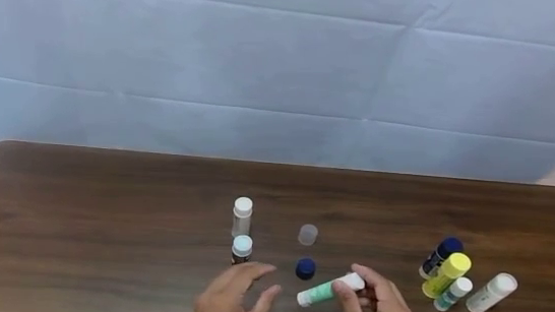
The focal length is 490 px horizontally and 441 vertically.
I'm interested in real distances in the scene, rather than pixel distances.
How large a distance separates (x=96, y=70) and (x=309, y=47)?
292mm

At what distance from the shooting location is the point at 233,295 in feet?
1.606

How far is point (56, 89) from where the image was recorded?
695 mm

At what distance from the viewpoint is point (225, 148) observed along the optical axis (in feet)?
2.503

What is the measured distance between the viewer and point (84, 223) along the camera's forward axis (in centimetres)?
73.9

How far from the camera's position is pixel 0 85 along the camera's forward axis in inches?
27.17

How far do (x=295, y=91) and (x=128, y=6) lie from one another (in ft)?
0.794

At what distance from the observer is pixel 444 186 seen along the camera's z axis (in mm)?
838

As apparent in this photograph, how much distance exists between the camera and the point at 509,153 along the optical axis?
2.550 feet

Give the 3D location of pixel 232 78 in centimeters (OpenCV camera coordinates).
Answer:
(-5.9, -11.4, 63.3)

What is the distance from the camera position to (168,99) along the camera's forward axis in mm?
682

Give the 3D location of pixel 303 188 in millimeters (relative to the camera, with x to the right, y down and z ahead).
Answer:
(42, 58, 798)

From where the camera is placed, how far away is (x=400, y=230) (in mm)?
763

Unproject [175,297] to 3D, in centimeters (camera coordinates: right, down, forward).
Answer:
(-13.9, 21.2, 66.6)
